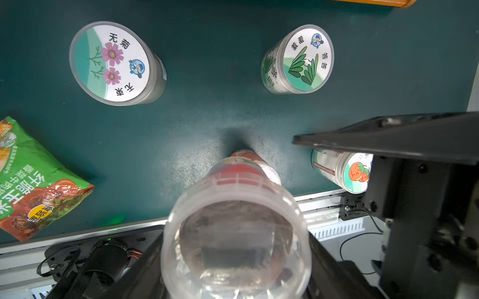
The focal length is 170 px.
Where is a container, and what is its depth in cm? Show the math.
Location: (118, 71)
Endpoints: (87, 93), (143, 42)
Span in pixels = sqrt((143 - 87)**2 + (93 - 42)**2) = 76 px
Real span ~ 8.3 cm
Depth = focal length * real span / span in pixels = 170 * 8.3 / 76 = 18.6 cm
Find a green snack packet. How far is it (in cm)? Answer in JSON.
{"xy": [42, 191], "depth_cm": 24.3}
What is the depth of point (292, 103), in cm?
33.4
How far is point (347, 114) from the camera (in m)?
0.366
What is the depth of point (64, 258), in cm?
29.8
